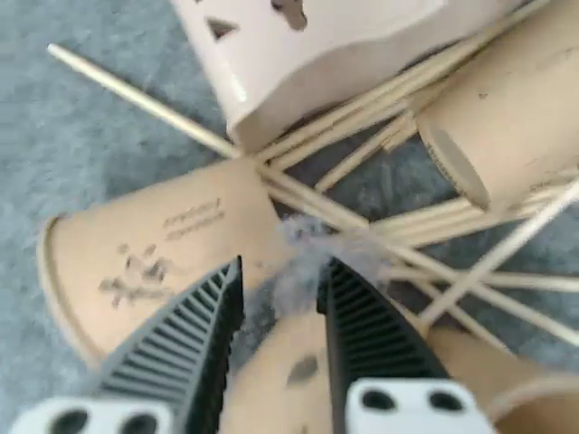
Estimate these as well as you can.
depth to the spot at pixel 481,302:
19 centimetres
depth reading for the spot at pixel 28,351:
21 centimetres
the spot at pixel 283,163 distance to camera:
19 centimetres
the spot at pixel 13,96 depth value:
20 centimetres
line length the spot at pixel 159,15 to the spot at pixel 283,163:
9 centimetres
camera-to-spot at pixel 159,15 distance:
20 centimetres
